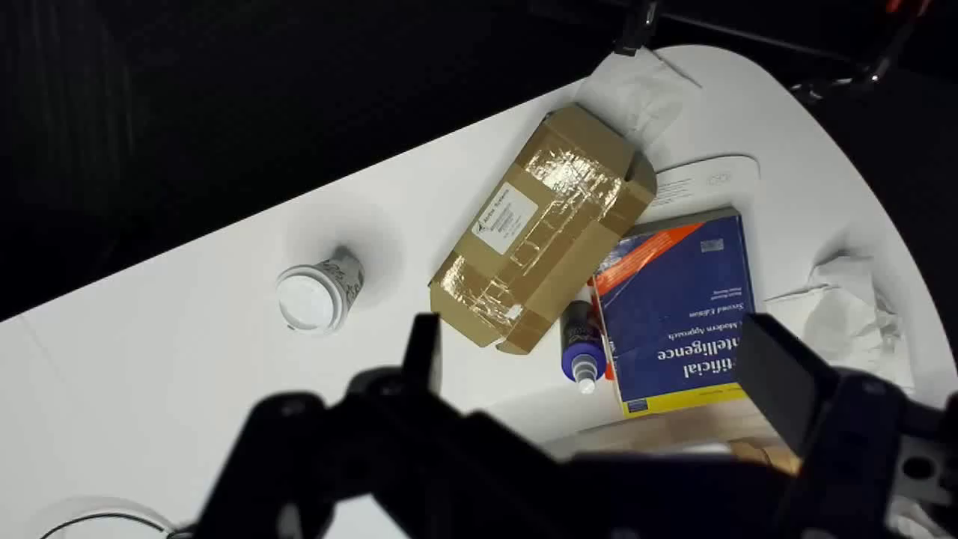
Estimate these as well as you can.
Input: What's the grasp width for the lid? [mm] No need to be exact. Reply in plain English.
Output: The width across the lid works out to 70 millimeters.
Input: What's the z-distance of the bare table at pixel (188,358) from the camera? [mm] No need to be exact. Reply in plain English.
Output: The z-distance from the camera to the bare table is 840 millimeters.
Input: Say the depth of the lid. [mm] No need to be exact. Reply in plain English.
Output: The camera sees the lid at a depth of 652 millimeters.
